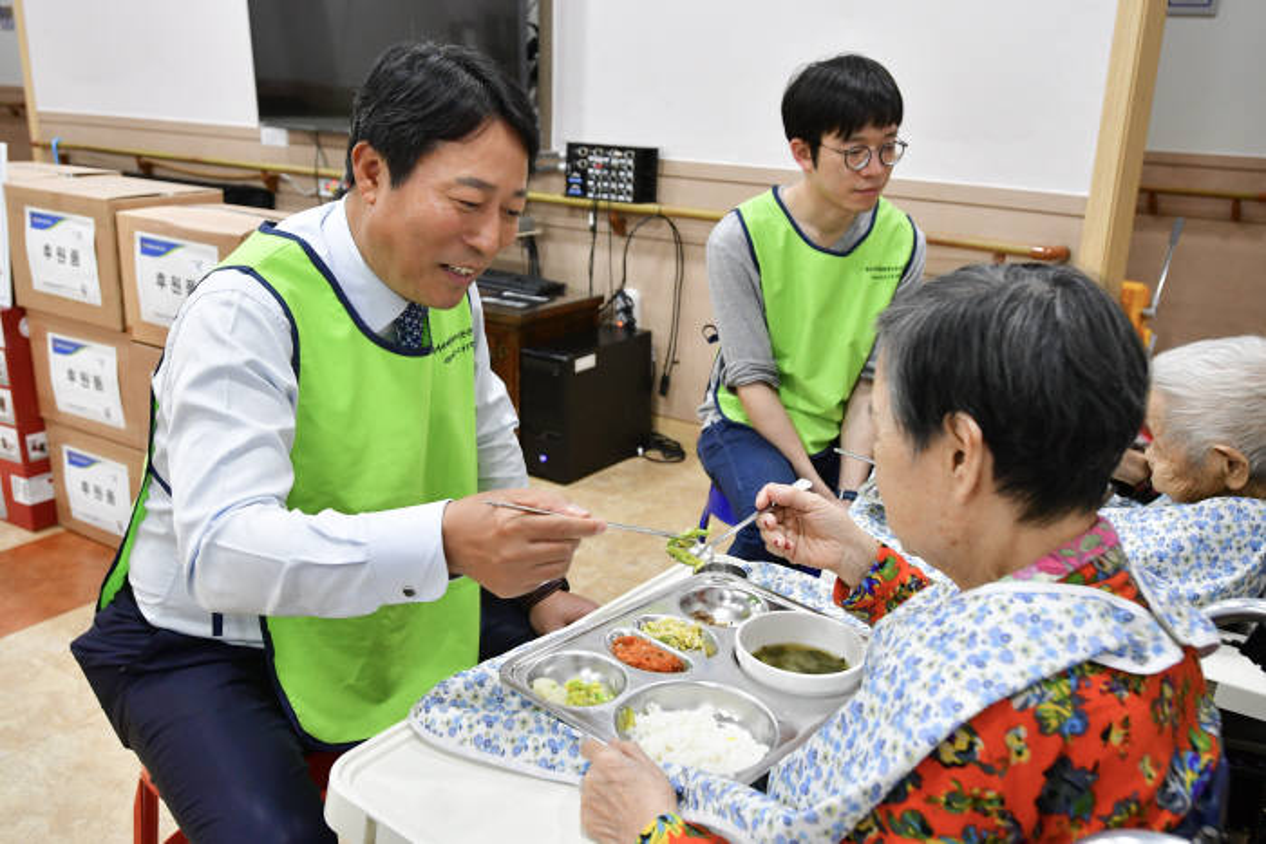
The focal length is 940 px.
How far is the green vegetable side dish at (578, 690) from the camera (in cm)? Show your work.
Opposite edges: (535, 692), (612, 693)
Real span ~ 9.3 cm
Span in the image = sqrt((612 - 535)**2 + (693 - 692)**2) = 77 px
Depth = focal length * real span / span in the image = 940 * 9.3 / 77 = 113.5 cm
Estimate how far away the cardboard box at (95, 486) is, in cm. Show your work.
Opposite edges: (46, 432), (143, 465)
Real span ~ 31.8 cm
Span in the image = sqrt((143 - 46)**2 + (465 - 432)**2) = 102 px
Depth = focal length * real span / span in the image = 940 * 31.8 / 102 = 293.1 cm
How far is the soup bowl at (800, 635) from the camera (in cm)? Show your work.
Opposite edges: (734, 634), (864, 663)
Real span ~ 17.4 cm
Span in the image = sqrt((864 - 734)**2 + (663 - 634)**2) = 133 px
Depth = focal length * real span / span in the image = 940 * 17.4 / 133 = 123.0 cm
